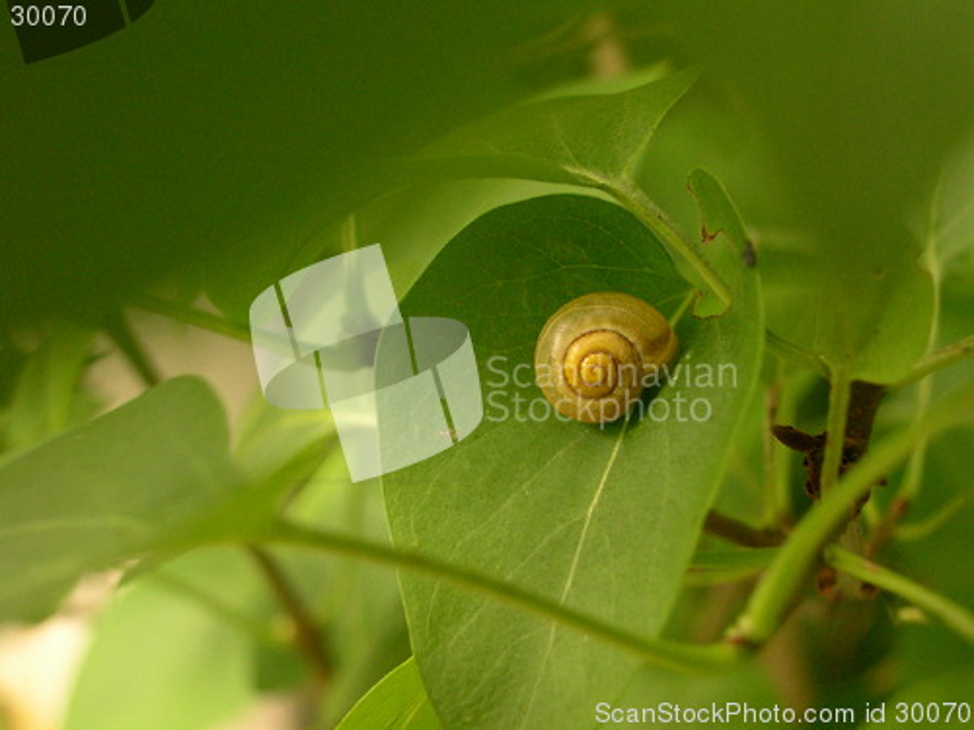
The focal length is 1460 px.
Q1. Looking at the snail shell at pixel (600, 355), how wide is it? Use a full sentence.
A1. The snail shell at pixel (600, 355) is roughly 1.9 cm across.

Q2. Which is farther away in this picture, the snail shell at pixel (600, 355) or the plant stem at pixel (521, 600)? Use a full sentence.
A2. Ranking the snail shell at pixel (600, 355) and the plant stem at pixel (521, 600) by depth, the farther comes out as the snail shell.

Q3. Measure the width of the plant stem at pixel (521, 600) from the image. Use a full sentence.
A3. Width-wise, the plant stem at pixel (521, 600) comes in at 0.2 cm.

